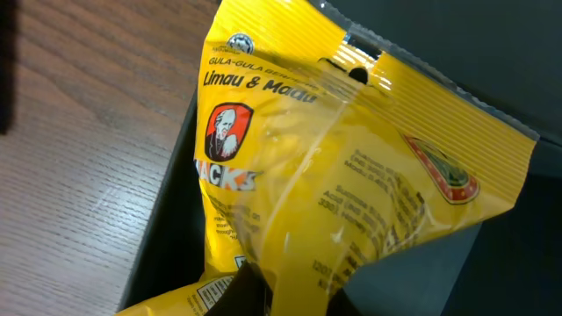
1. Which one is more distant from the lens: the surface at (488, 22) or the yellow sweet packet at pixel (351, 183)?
It would be the surface at (488, 22).
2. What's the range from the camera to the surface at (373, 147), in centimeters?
7.3cm, roughly.
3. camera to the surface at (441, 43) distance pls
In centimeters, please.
About 18.2cm from the camera.
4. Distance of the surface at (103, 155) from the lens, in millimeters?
Somewhere near 179mm.
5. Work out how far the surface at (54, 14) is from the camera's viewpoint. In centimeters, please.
It's roughly 16.7cm from the lens.
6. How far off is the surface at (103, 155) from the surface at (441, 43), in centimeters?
Just about 22.8cm.
